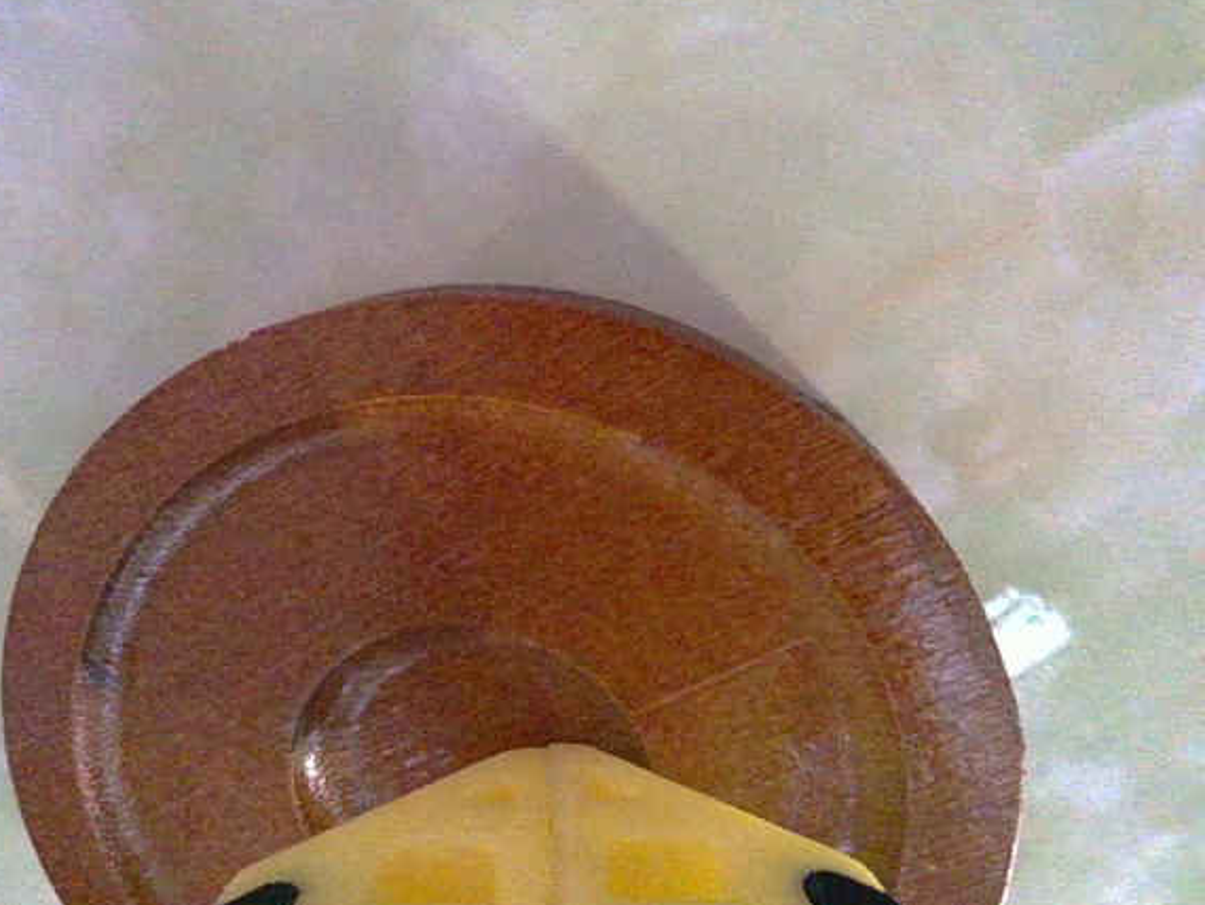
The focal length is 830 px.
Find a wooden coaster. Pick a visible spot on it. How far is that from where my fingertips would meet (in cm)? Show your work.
Where the fingertips would meet: pixel (549, 787), depth ≈ 9.3 cm
Wooden coaster: pixel (428, 531), depth ≈ 8.1 cm
Forward = object depth - fingertip depth = 8.1 - 9.3 = -1.2 cm
Right of the fingertips ≈ -1.2 cm
Down from the fingertips ≈ -3.0 cm
Distance = sqrt(forward^2 + right^2 + down^2) = sqrt((-1.2)^2 + (-1.2)^2 + (-3.0)^2) = 3.4 cm
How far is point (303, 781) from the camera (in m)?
0.092
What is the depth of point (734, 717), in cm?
8.3
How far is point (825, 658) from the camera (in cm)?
7.9
